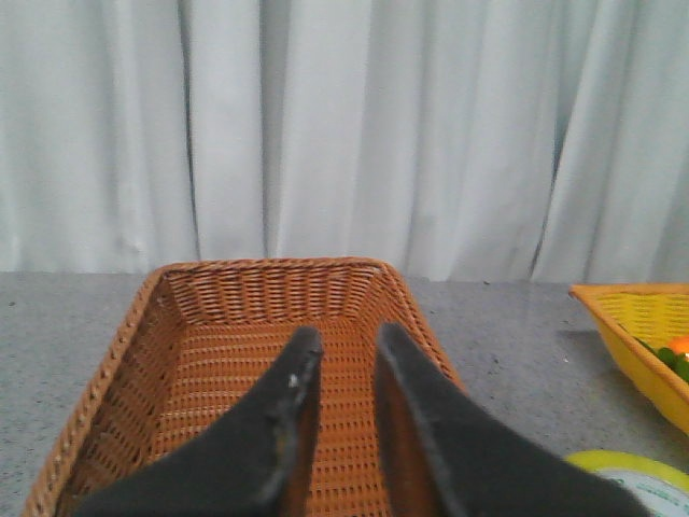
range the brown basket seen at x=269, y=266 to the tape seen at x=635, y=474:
35.1 cm
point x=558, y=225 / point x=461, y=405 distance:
64.0 cm
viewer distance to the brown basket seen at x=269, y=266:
54.0 cm
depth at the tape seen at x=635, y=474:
32.1 cm
